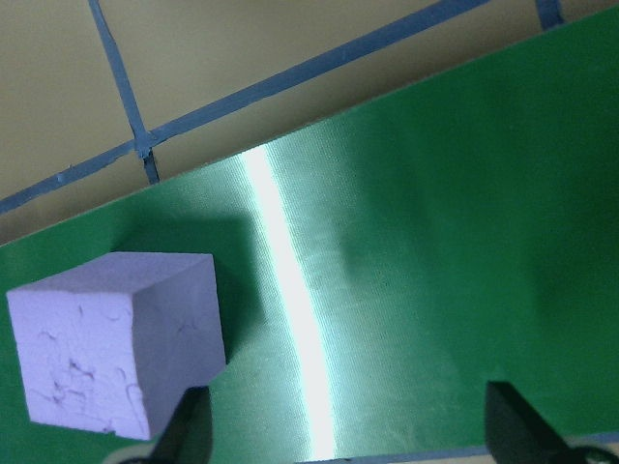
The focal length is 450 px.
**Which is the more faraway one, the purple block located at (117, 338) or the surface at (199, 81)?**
The surface at (199, 81).

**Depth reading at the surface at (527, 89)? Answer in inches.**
6.4 in.

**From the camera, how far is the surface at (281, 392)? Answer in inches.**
8.4 in.

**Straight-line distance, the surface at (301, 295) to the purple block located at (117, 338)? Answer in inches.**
3.0 in.

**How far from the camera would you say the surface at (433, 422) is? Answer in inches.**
7.5 in.

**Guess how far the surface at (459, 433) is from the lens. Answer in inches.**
7.4 in.

